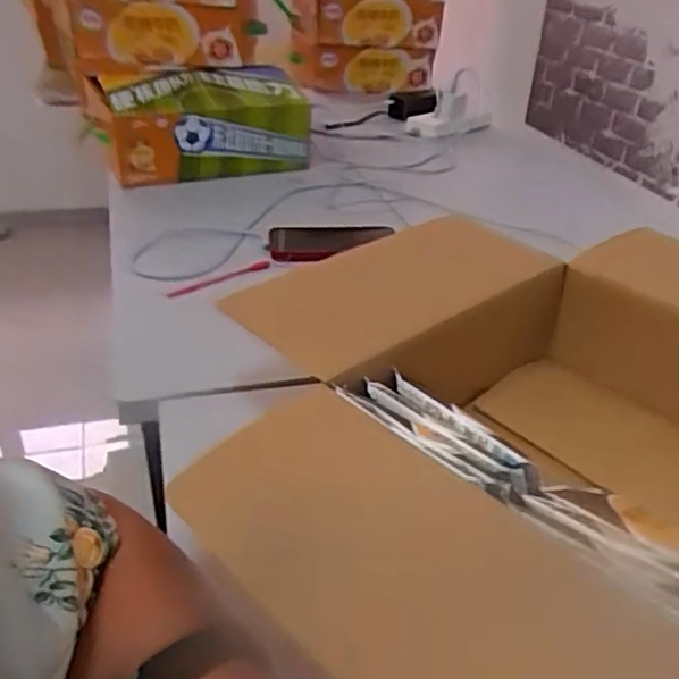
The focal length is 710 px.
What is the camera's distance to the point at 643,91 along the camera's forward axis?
136.1 centimetres

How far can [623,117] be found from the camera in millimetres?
1434

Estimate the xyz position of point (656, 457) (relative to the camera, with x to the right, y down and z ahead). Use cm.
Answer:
(26.6, 9.9, 59.7)

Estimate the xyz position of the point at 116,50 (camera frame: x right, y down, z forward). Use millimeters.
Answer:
(-429, -556, 1368)

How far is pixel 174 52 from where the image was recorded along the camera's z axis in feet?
4.435

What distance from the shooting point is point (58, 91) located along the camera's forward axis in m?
1.790

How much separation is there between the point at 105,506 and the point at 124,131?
0.792 metres

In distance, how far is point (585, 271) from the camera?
66.6 cm

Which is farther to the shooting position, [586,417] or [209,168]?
[209,168]

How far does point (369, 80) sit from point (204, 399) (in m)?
1.222

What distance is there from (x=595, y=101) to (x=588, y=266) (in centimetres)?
96.0

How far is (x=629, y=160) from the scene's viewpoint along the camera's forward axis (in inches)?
55.55

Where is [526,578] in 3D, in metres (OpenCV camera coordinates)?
(0.134, 0.172, 0.511)

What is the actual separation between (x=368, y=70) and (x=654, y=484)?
130.4 cm

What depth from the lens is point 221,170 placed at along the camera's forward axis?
1.121 metres

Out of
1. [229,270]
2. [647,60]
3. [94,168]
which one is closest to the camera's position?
[229,270]

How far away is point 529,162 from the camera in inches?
57.30

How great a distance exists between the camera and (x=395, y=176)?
119.4 centimetres

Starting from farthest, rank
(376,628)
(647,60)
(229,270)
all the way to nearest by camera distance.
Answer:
(647,60), (229,270), (376,628)

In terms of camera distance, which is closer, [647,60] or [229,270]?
[229,270]

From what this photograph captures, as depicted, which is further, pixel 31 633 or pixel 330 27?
pixel 330 27

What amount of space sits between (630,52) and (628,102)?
10.5 cm

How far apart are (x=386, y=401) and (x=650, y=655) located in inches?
9.56
